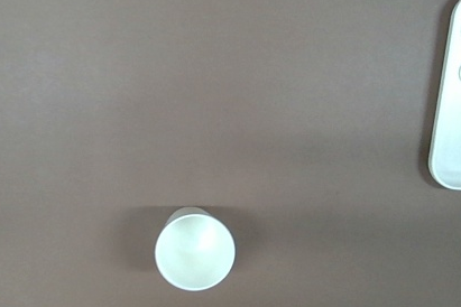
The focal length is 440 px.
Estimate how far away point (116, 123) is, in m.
0.488
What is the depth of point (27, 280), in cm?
51.2
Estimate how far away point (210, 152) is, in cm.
49.4
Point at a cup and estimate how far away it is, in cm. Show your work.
Location: (201, 269)
Edge pixels: (177, 287), (212, 217)
Size in pixels = √((212 − 177)² + (287 − 217)²) = 78 px
Actual size ≈ 7.6 cm
Depth = focal length × actual size / size in pixels = 440 × 7.6 / 78 = 42.9 cm
